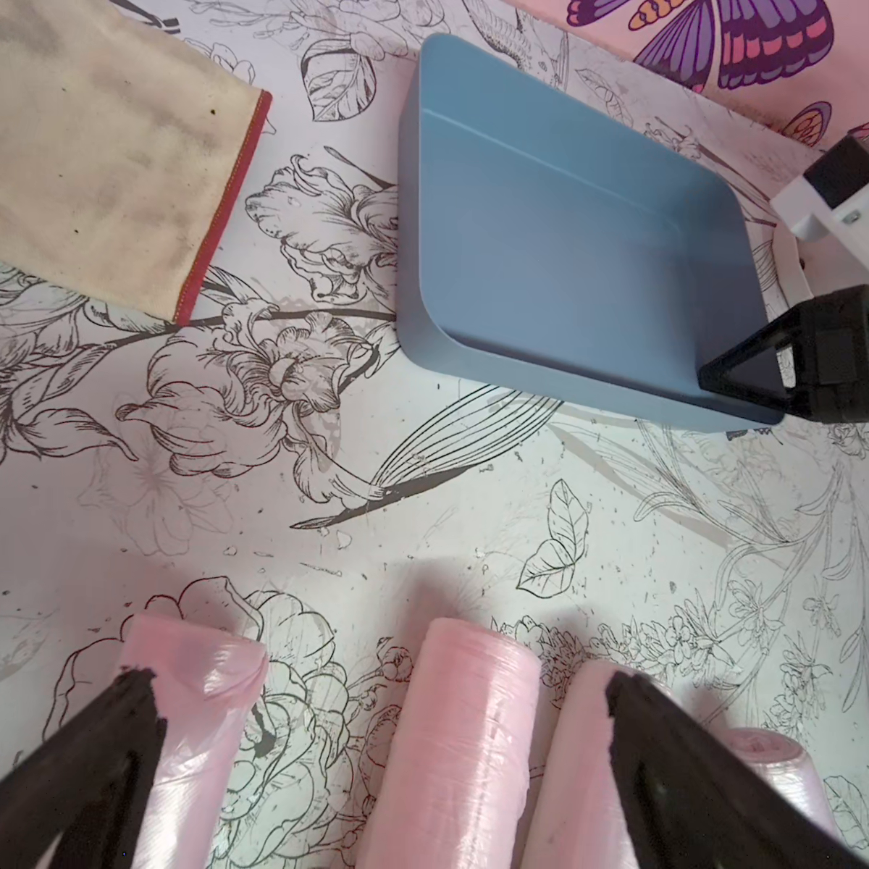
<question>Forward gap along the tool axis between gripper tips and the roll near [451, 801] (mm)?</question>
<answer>Approx. 29 millimeters.</answer>
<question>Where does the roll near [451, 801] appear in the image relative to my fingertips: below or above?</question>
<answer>In the image, the roll near [451, 801] is below the fingertips.</answer>
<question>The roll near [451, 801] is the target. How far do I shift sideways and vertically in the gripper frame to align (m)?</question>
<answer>Aligning the claw with the roll near [451, 801] in the gripper's frame takes 0.021 meters right and 0.088 meters down.</answer>
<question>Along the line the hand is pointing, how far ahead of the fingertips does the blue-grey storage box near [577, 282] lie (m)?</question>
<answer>About 0.260 meters, forward only.</answer>
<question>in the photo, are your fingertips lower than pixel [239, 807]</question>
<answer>No.</answer>
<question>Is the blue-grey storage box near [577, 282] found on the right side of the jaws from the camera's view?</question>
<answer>yes</answer>
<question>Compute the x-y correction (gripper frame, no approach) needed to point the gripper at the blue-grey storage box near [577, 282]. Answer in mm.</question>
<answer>The gripper should go 123 millimeters right and 23 millimeters up.</answer>
